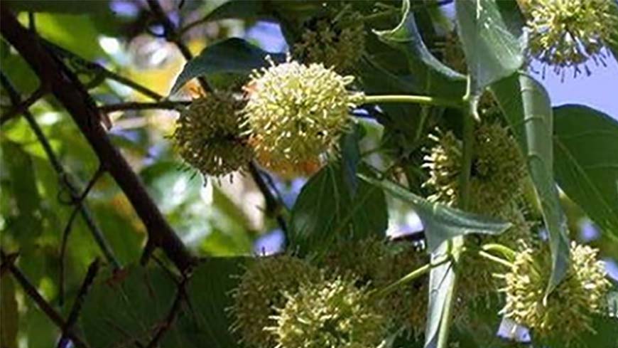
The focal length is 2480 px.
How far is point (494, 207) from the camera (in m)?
0.693
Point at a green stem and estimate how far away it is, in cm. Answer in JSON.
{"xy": [410, 99], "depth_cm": 68.9}
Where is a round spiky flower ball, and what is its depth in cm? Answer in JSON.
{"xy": [297, 114], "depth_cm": 67.1}
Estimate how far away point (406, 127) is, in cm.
75.8
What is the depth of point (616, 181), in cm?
69.1
